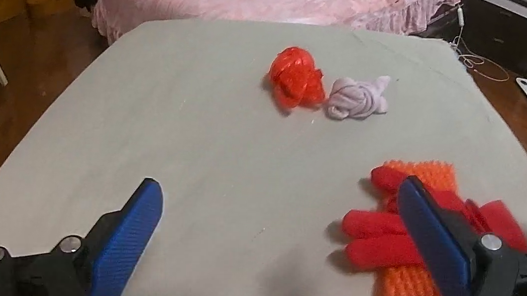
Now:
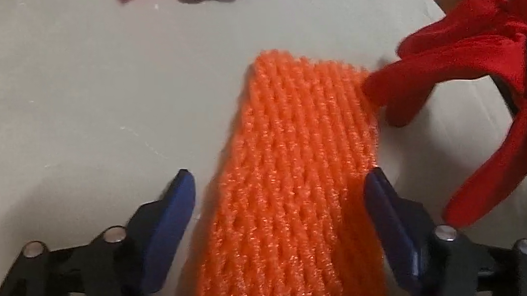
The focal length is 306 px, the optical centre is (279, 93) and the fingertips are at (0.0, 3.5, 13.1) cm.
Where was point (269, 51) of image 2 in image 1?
[390, 160]
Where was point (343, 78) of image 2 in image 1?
[437, 172]
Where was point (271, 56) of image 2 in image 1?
[391, 164]
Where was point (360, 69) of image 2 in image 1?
[450, 165]
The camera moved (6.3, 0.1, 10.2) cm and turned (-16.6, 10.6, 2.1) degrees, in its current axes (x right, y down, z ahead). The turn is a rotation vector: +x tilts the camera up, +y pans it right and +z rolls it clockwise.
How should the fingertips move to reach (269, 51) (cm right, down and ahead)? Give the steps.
In image 1: (390, 160)
Lens distortion: too large to triangulate
Estimated depth ≈ 16.6 cm
Right of the camera = (x - centre x) × depth / focal length = (269 - 279) × 16.6 / 306 = -0.5 cm
Down from the camera = (y - centre y) × depth / focal length = (51 - 93) × 16.6 / 306 = -2.3 cm
Offset = (right, down, depth) - fingertips = (-0.5, -2.3, 16.6) - (0.0, 3.5, 13.1) = (-0.5, -5.8, 3.5) cm
Between the fingers? no
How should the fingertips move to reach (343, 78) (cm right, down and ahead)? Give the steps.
In image 1: (437, 172)
Lens distortion: too large to triangulate
Estimated depth ≈ 15.8 cm
Right of the camera = (x - centre x) × depth / focal length = (343 - 279) × 15.8 / 306 = 3.3 cm
Down from the camera = (y - centre y) × depth / focal length = (78 - 93) × 15.8 / 306 = -0.8 cm
Offset = (right, down, depth) - fingertips = (3.3, -0.8, 15.8) - (0.0, 3.5, 13.1) = (3.3, -4.3, 2.7) cm
Between the fingers? no
